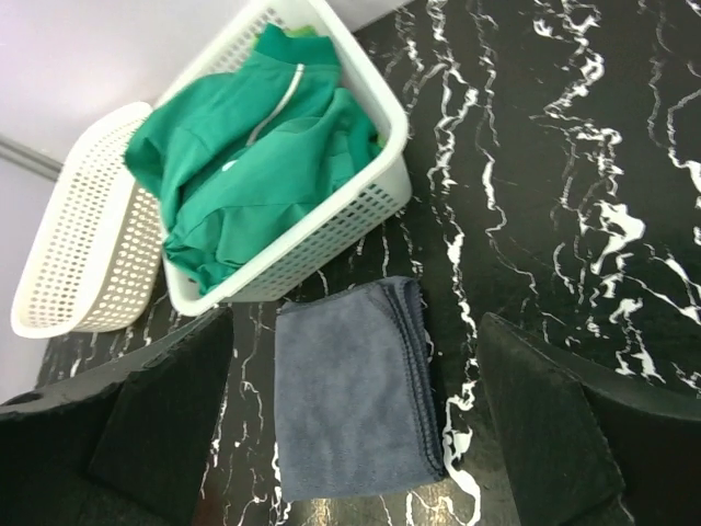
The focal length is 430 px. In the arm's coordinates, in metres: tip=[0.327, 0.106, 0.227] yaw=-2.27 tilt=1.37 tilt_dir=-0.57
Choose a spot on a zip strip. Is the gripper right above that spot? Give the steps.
Zip strip: pixel (300, 66)
Where the gripper would land: (511, 403)
Gap right in the picture ≈ -0.116 m
Gap up in the picture ≈ 0.305 m
Picture right, in the arm's axes = (cos(yaw), sin(yaw)) = (cos(-2.27), sin(-2.27)) = (-0.644, -0.765)
Picture up, in the arm's axes = (-sin(yaw), cos(yaw)) = (0.765, -0.644)
Move = gap right × picture right + gap up × picture up = -0.116 × (-0.644, -0.765) + 0.305 × (0.765, -0.644) = (0.308, -0.108) m
New position = tip + move = (0.327, 0.106) + (0.308, -0.108) = (0.635, -0.002) m
Distance to move = √(0.308² + (-0.108)²) = 0.326 m
Lined up (within 0.02 m)? 0.326 ≥ 0.02, so no
